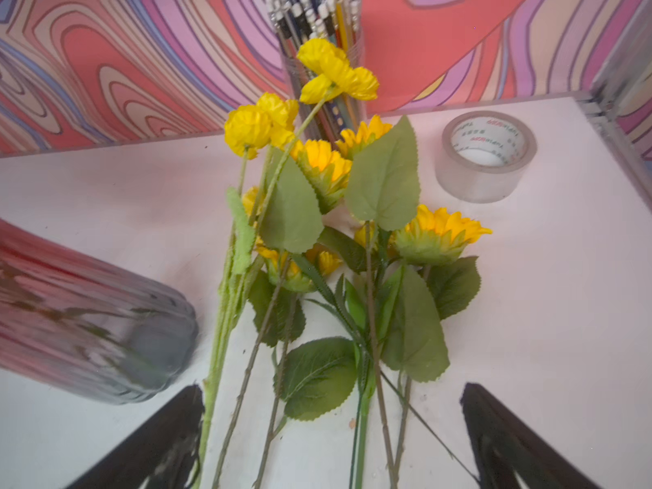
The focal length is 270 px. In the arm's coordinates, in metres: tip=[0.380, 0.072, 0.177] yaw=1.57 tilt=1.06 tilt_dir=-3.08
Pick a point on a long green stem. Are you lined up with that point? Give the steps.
Long green stem: pixel (370, 238)
Going straight down, the gripper lands at: (358, 424)
Gap right in the picture ~ 0.020 m
Gap up in the picture ~ 0.138 m
Picture right, in the arm's axes = (cos(yaw), sin(yaw)) = (cos(1.57), sin(1.57)) = (0.001, 1.000)
Picture up, in the arm's axes = (-sin(yaw), cos(yaw)) = (-1.000, 0.001)
Move = gap right * picture right + gap up * picture up = 0.020 * (0.001, 1.000) + 0.138 * (-1.000, 0.001) = (-0.138, 0.020) m
New position = tip + move = (0.380, 0.072) + (-0.138, 0.020) = (0.242, 0.092) m
Distance to move = sqrt((-0.138)**2 + 0.020**2) = 0.139 m
Lined up (within 0.02 m)? 0.139 >= 0.02, so no
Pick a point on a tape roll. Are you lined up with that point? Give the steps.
Tape roll: pixel (490, 146)
Going straight down, the gripper lands at: (358, 424)
Gap right in the picture ~ 0.185 m
Gap up in the picture ~ 0.288 m
Picture right, in the arm's axes = (cos(yaw), sin(yaw)) = (cos(1.57), sin(1.57)) = (0.001, 1.000)
Picture up, in the arm's axes = (-sin(yaw), cos(yaw)) = (-1.000, 0.001)
Move = gap right * picture right + gap up * picture up = 0.185 * (0.001, 1.000) + 0.288 * (-1.000, 0.001) = (-0.288, 0.185) m
New position = tip + move = (0.380, 0.072) + (-0.288, 0.185) = (0.092, 0.257) m
Distance to move = sqrt((-0.288)**2 + 0.185**2) = 0.342 m
Lined up (within 0.02 m)? 0.342 >= 0.02, so no
